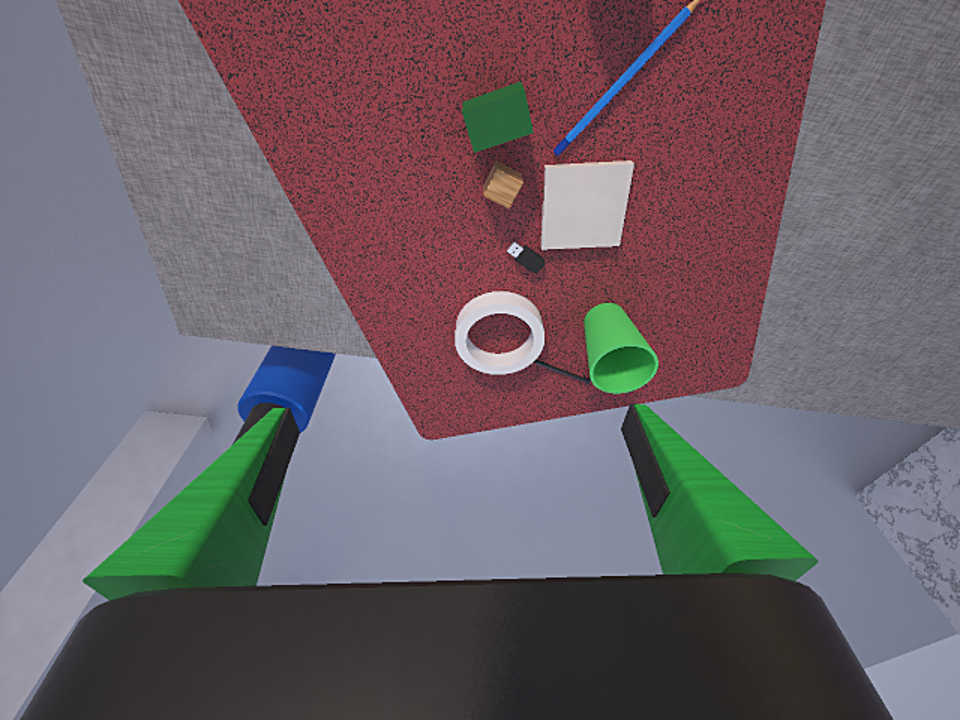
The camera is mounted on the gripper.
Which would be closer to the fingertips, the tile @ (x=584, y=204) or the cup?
tile

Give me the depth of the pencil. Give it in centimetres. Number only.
32.7

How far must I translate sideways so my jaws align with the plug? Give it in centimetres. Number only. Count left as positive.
-6.3

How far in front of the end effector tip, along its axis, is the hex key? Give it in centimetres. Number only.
30.4

